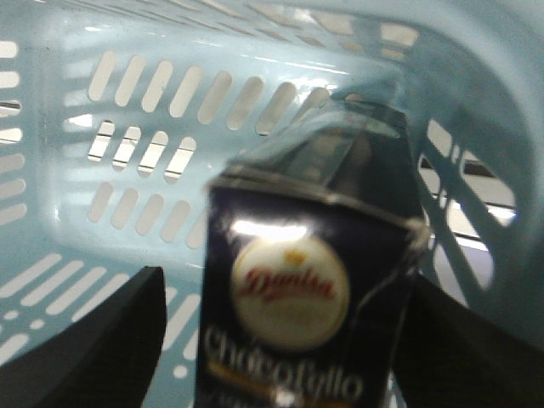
- Tell me how wide the round white logo at (290, 286) is.
- 2.1 centimeters.
- From the camera, how far is the round white logo at (290, 286)?
- 7.6 centimeters.
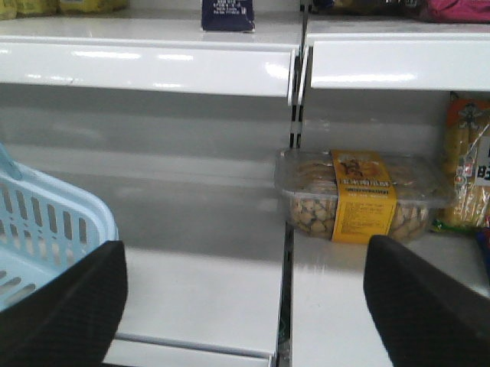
- Tell me how wide the yellow label at (366, 206) is.
- 7.3 centimeters.
- From the camera, how far is the yellow snack bag at (8, 14)?
- 40.4 centimeters.
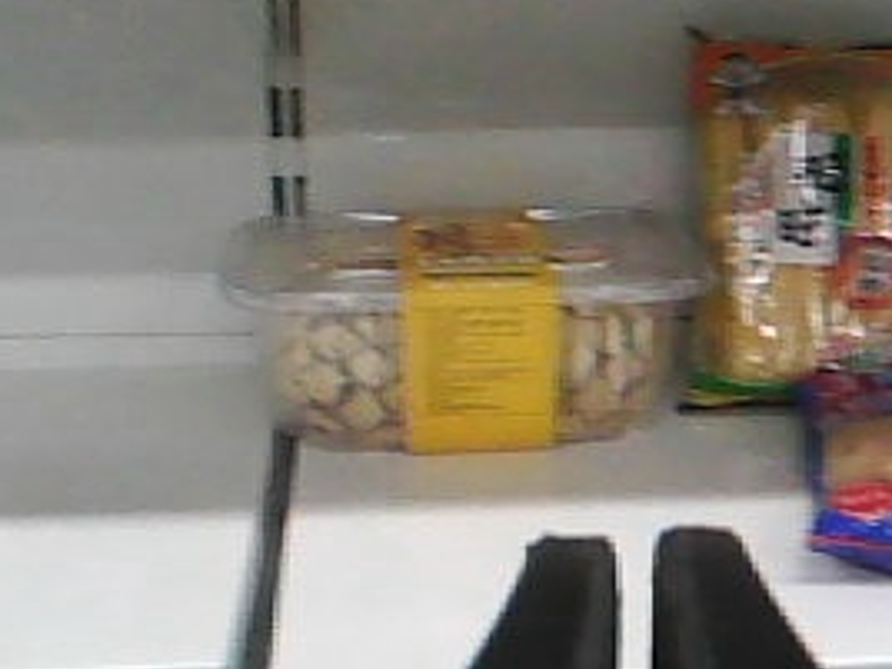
- From the camera, how far is the yellow label at (480, 281)?
- 76.7 centimeters.
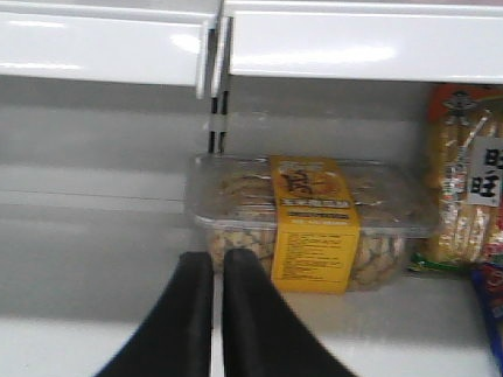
- From the camera, how far is the yellow label at (316, 215)?
- 52.0 centimeters.
